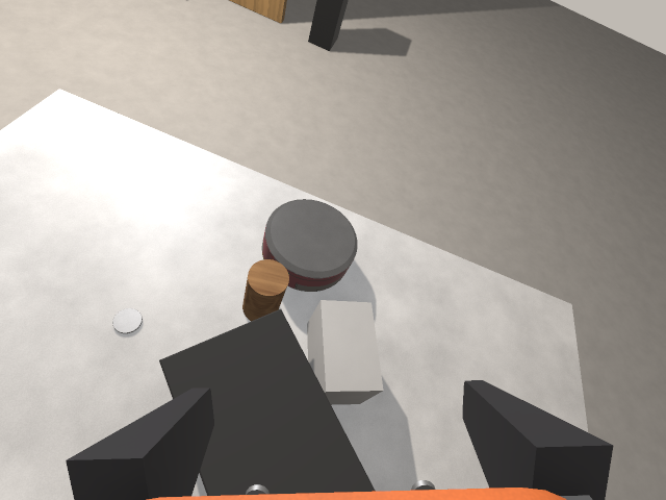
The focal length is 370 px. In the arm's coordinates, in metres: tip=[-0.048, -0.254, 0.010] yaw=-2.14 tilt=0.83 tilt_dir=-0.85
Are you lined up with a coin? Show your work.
Coin: at (127, 321)
Where the gripper would land if it went straight down: (295, 431)
Gap right in the image ≈ -0.115 m
Gap up in the image ≈ 0.085 m
Image right, in the arm's axes = (cos(yaw), sin(yaw)) = (cos(-2.14), sin(-2.14)) = (-0.539, -0.842)
Image up, in the arm's axes = (-sin(yaw), cos(yaw)) = (0.842, -0.539)
Move = gap right × image right + gap up × image up = -0.115 × (-0.539, -0.842) + 0.085 × (0.842, -0.539) = (0.134, 0.051) m
Goal = tip + move = (-0.048, -0.254) + (0.134, 0.051) = (0.086, -0.203) m
Distance to move = √(0.134² + 0.051²) = 0.143 m
Lined up (within 0.02 m)? 0.143 ≥ 0.02, so no
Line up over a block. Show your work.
Block: at (344, 351)
Where the gripper would land if it went straight down: (295, 431)
Gap right in the image ≈ 0.041 m
Gap up in the image ≈ 0.056 m
Image right, in the arm's axes = (cos(yaw), sin(yaw)) = (cos(-2.14), sin(-2.14)) = (-0.539, -0.842)
Image up, in the arm's axes = (-sin(yaw), cos(yaw)) = (0.842, -0.539)
Move = gap right × image right + gap up × image up = 0.041 × (-0.539, -0.842) + 0.056 × (0.842, -0.539) = (0.025, -0.065) m
Goal = tip + move = (-0.048, -0.254) + (0.025, -0.065) = (-0.023, -0.319) m
Distance to move = √(0.025² + (-0.065)²) = 0.070 m
Lined up to begin with (within 0.02 m)? 0.070 ≥ 0.02, so no
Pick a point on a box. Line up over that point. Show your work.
Box: at (265, 414)
Where the gripper would land if it went straight down: (295, 431)
Gap right in the image ≈ -0.016 m
Gap up in the image ≈ 0.008 m
Image right, in the arm's axes = (cos(yaw), sin(yaw)) = (cos(-2.14), sin(-2.14)) = (-0.539, -0.842)
Image up, in the arm's axes = (-sin(yaw), cos(yaw)) = (0.842, -0.539)
Move = gap right × image right + gap up × image up = -0.016 × (-0.539, -0.842) + 0.008 × (0.842, -0.539) = (0.015, 0.009) m
Goal = tip + move = (-0.048, -0.254) + (0.015, 0.009) = (-0.033, -0.245) m
Distance to move = √(0.015² + 0.009²) = 0.017 m
Lined up to begin with (within 0.02 m)? 0.017 < 0.02, so yes
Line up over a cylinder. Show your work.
Cylinder: at (264, 289)
Where the gripper would land if it went straight down: (295, 431)
Gap right in the image ≈ -0.019 m
Gap up in the image ≈ 0.096 m
Image right, in the arm's axes = (cos(yaw), sin(yaw)) = (cos(-2.14), sin(-2.14)) = (-0.539, -0.842)
Image up, in the arm's axes = (-sin(yaw), cos(yaw)) = (0.842, -0.539)
Move = gap right × image right + gap up × image up = -0.019 × (-0.539, -0.842) + 0.096 × (0.842, -0.539) = (0.091, -0.036) m
Goal = tip + move = (-0.048, -0.254) + (0.091, -0.036) = (0.043, -0.290) m
Distance to move = √(0.091² + (-0.036)²) = 0.098 m
Lined up to begin with (within 0.02 m)? 0.098 ≥ 0.02, so no
